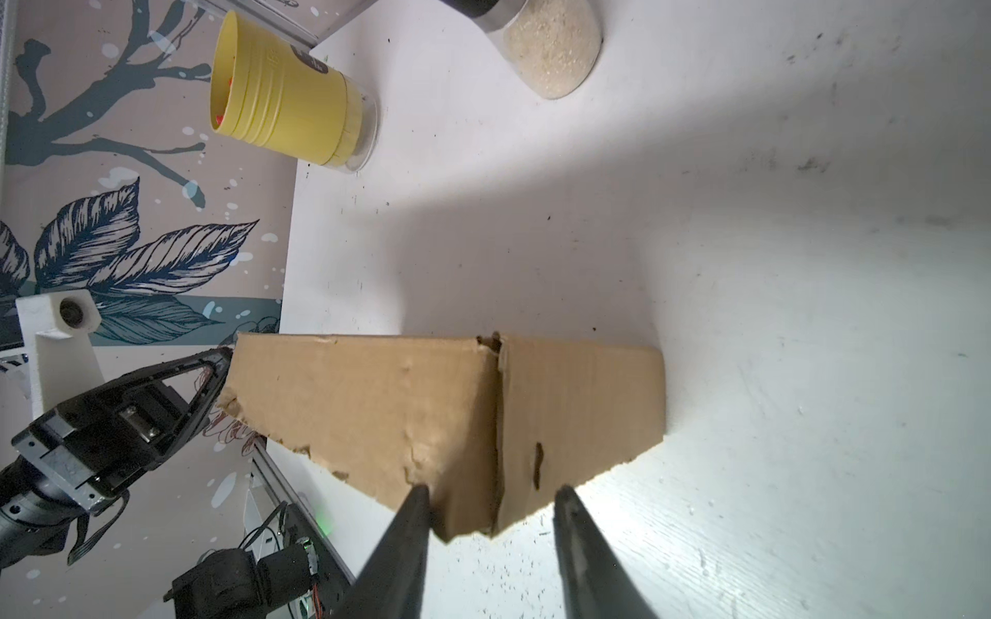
Input: How much does the wrist need to advance for the fingertips to be even with the box located at (376,408)? Tell me briefly.
Output: 3.4cm forward.
Input: Move the end effector until it points at the box located at (376,408) — how far in each direction, sideways and vertical? Tell me briefly.
Output: 4.1cm to the left and 0.0cm up should do it.
